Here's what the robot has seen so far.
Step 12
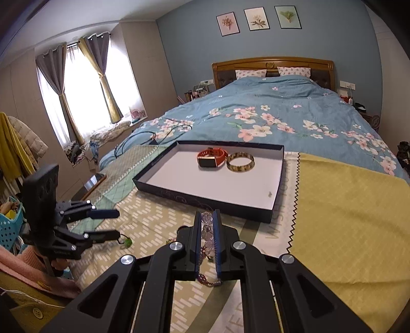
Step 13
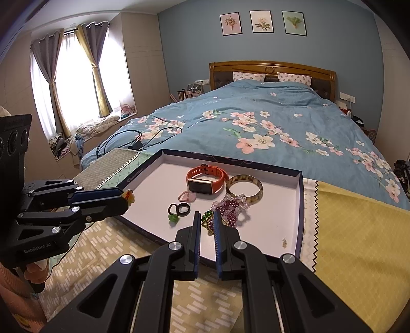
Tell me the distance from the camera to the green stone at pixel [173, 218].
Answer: 21.9 cm.
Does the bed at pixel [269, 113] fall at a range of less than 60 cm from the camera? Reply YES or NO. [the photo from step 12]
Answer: NO.
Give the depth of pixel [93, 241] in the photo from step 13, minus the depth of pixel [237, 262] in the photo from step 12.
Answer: 12.4 cm.
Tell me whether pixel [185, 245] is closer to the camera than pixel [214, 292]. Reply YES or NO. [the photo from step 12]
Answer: YES.
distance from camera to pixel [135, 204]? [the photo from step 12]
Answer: 31.1 cm.
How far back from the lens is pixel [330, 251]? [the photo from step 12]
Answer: 14.3 cm.
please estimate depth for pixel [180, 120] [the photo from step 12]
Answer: 114.5 cm.
